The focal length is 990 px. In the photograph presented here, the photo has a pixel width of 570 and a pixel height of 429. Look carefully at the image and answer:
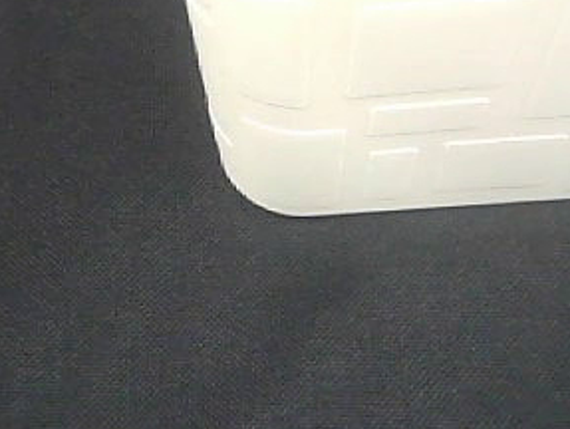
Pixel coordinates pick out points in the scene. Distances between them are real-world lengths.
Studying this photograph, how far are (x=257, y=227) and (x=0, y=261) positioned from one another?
94 mm

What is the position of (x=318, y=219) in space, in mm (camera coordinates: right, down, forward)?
(12, 2, 362)

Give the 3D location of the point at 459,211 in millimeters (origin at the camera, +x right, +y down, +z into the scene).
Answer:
(62, -1, 364)

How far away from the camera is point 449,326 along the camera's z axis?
34.3cm

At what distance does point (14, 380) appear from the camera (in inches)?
13.09

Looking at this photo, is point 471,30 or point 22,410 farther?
point 22,410

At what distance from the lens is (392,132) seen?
1.023ft

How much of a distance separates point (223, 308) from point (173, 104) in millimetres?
90

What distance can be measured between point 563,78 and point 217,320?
138mm

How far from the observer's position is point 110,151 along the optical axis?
1.236 feet

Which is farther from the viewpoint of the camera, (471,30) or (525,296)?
(525,296)

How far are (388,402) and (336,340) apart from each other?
0.086 feet

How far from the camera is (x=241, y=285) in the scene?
0.349 meters

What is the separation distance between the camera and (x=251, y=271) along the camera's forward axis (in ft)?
1.155

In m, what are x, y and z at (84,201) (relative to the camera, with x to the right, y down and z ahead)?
(-0.075, -0.005, 0.366)

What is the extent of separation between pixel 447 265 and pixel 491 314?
0.022 meters

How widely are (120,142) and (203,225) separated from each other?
0.050 meters

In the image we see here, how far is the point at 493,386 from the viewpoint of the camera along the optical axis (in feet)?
1.093

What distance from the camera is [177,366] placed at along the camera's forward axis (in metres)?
0.335

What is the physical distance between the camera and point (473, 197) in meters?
0.359

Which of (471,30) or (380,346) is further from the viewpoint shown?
(380,346)
